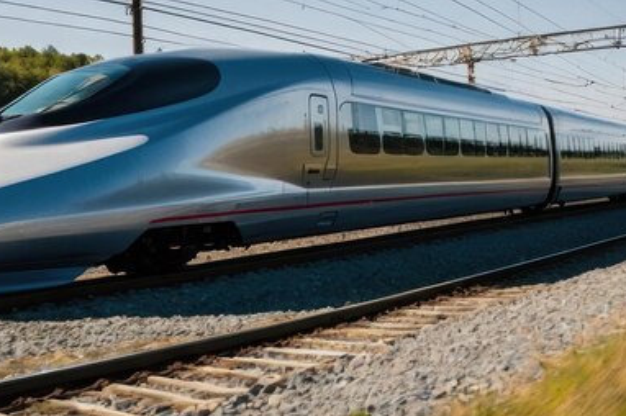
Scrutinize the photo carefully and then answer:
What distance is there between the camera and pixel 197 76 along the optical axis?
27.0 ft

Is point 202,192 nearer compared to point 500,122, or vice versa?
point 202,192

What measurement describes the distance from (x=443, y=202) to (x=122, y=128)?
7339mm

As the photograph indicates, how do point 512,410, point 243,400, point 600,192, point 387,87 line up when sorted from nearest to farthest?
point 512,410, point 243,400, point 387,87, point 600,192

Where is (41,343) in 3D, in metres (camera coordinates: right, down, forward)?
(-2.09, 1.04, 5.44)

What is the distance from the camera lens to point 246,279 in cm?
835

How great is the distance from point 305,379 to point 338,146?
601 centimetres

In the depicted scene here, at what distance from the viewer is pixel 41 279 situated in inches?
271

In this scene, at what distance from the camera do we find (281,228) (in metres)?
9.28

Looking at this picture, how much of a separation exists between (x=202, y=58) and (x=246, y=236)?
2228mm

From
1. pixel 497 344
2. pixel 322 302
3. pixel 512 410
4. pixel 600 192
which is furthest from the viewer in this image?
pixel 600 192

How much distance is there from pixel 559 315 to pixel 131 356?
3892mm

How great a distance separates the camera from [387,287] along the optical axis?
8578 mm

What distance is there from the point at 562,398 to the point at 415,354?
1.83 meters

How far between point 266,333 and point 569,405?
109 inches

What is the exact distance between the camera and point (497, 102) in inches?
629

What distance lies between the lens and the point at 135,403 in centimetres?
401

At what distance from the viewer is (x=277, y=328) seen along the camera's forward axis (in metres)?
5.66

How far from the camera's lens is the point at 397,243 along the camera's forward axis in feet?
38.7

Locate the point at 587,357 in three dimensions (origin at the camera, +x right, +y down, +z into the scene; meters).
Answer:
(1.64, 0.89, 4.50)

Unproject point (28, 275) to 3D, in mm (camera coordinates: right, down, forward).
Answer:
(-2756, 662, 6805)

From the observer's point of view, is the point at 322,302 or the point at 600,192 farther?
the point at 600,192
